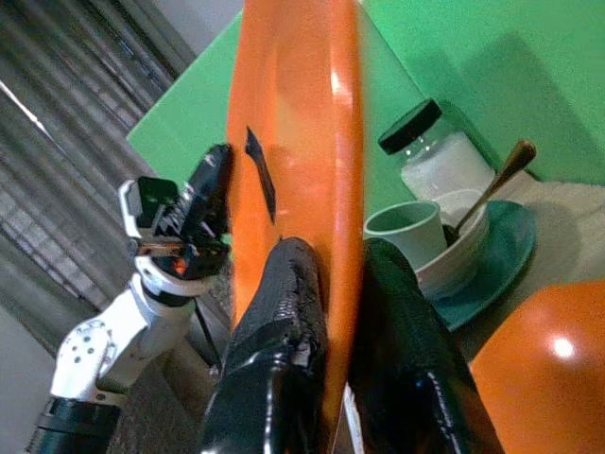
Work out how far point (401, 218) is from the camera's viewpoint. Round it. Answer: 17 in
Tell me how far into the scene point (386, 275) sits, measured from the camera. Round it. Answer: 3 in
Tell me the distance between the camera and point (274, 290). Round it. Answer: 3 in
How much distance separates the camera from point (495, 45)? Round it. Answer: 13 in
Any idea how far point (401, 218) is from point (337, 280)? Round it. Answer: 15 in
In terms of distance to the camera, which is greater: point (337, 280) or point (513, 70)? Answer: Point (513, 70)
Next, the distance between point (495, 45) and point (386, 275). Round it. Answer: 14 in
What's the camera's distance to point (314, 271)? Round it. Answer: 3 in
